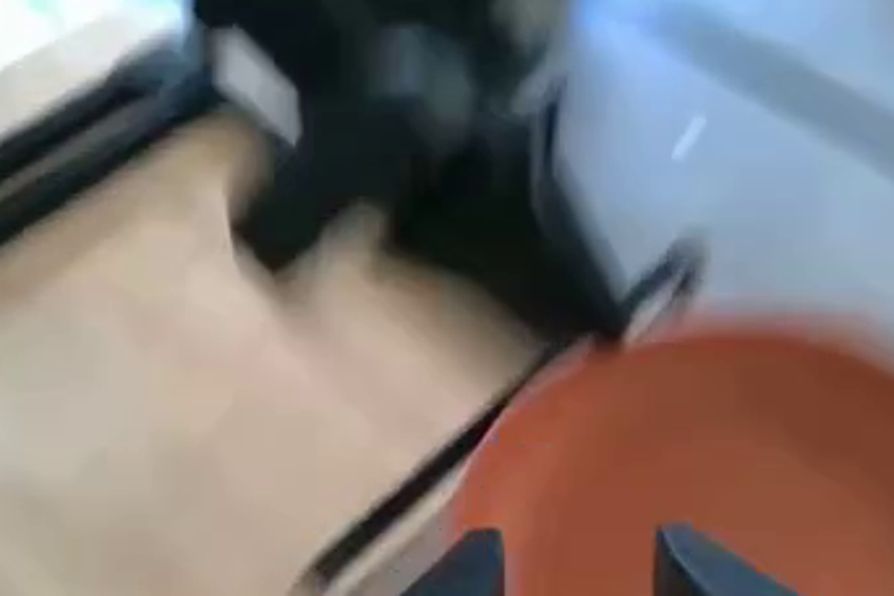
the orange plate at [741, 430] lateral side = right
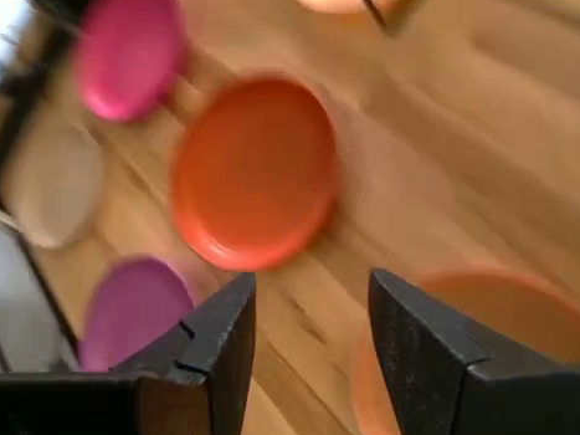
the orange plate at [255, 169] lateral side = left
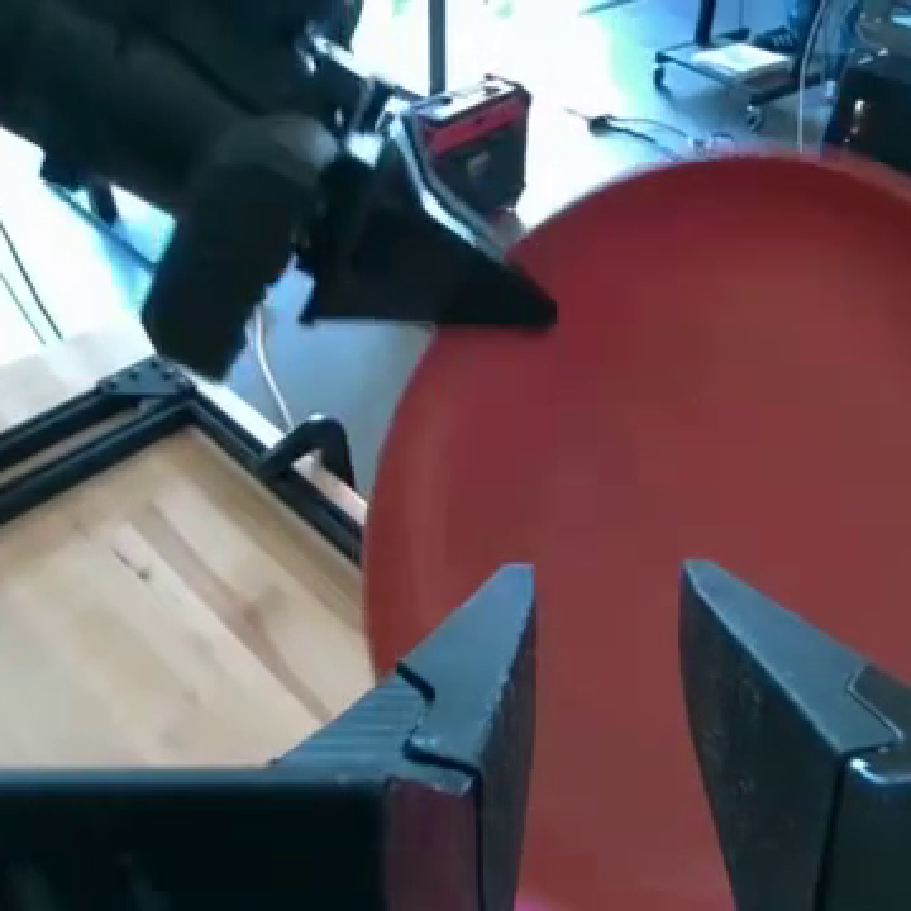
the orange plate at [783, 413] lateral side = right
